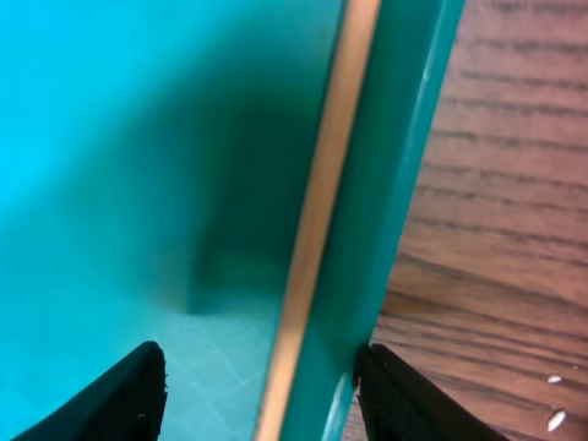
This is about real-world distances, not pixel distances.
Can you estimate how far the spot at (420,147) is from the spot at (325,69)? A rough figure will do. 3 centimetres.
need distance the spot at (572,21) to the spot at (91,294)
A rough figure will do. 14 centimetres.
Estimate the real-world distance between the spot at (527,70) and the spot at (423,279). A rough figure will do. 6 centimetres.
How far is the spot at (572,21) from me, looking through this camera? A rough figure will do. 9 centimetres.
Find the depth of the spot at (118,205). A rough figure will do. 10 centimetres.
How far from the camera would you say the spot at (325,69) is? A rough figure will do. 9 centimetres.
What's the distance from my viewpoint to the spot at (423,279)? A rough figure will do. 11 centimetres.
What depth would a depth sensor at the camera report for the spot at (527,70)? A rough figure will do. 10 centimetres.
